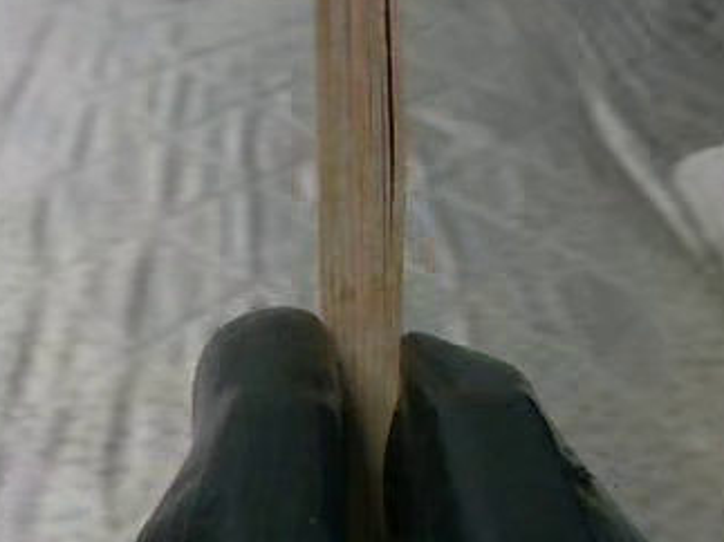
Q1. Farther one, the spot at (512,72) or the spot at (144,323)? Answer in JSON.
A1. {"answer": "spot at (512,72)"}

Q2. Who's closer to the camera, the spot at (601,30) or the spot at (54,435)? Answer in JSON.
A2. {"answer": "spot at (54,435)"}

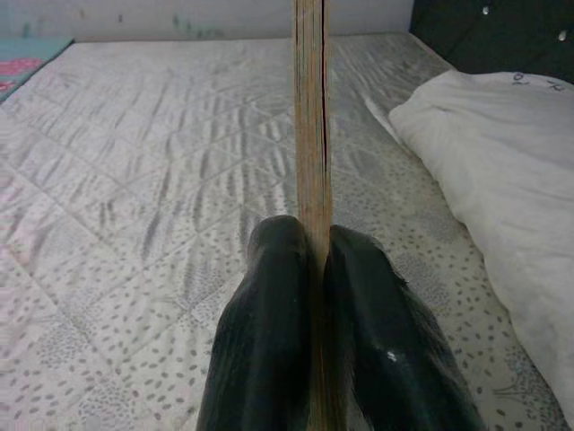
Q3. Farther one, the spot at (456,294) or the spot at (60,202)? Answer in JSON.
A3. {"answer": "spot at (60,202)"}

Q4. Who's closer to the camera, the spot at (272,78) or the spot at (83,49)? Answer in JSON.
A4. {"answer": "spot at (272,78)"}

